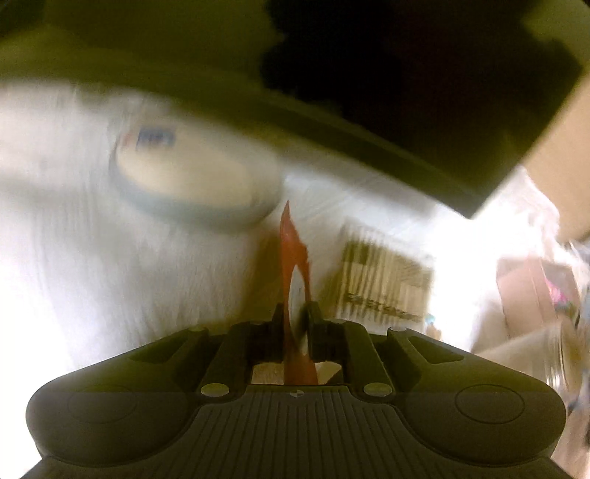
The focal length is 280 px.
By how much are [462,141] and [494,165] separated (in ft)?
0.088

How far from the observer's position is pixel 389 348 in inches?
3.31

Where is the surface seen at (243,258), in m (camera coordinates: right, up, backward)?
(-0.032, -0.008, -0.161)

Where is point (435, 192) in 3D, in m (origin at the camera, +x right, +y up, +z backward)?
(0.086, 0.033, -0.156)

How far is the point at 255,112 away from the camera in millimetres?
133

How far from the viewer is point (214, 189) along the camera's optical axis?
14.2cm

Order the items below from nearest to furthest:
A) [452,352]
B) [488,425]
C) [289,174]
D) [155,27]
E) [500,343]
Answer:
1. [488,425]
2. [452,352]
3. [155,27]
4. [289,174]
5. [500,343]

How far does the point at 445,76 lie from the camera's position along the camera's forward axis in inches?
3.93

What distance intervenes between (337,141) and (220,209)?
75mm

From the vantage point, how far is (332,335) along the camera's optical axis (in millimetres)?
99

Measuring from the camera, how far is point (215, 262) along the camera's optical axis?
0.487 feet

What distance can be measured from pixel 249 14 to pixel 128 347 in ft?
0.529

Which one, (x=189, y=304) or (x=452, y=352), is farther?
(x=189, y=304)

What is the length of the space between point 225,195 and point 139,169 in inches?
1.97

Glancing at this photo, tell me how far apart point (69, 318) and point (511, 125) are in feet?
0.822

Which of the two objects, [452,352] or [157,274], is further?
[157,274]

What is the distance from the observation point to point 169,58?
108 millimetres

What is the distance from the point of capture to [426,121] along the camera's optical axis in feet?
0.403

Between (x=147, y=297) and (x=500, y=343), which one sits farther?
(x=500, y=343)

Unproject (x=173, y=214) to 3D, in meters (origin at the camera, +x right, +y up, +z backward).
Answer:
(-0.068, 0.016, -0.140)

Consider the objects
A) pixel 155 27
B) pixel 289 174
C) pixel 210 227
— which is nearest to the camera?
pixel 155 27

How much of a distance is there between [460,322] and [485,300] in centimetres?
6.5

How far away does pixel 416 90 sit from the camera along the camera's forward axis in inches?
4.34
